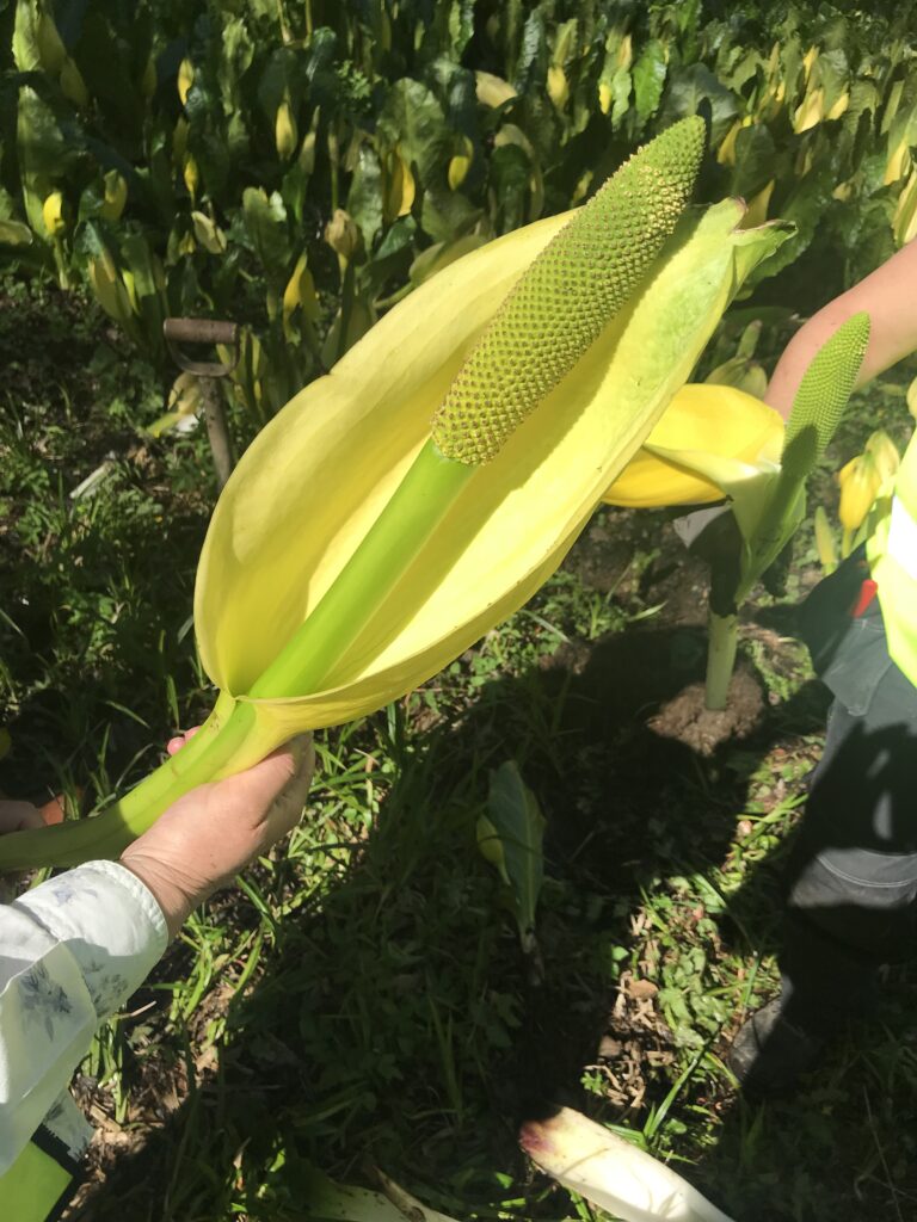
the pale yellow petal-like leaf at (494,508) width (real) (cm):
17.9
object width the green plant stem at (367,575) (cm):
3.0
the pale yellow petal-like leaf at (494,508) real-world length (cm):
43.6
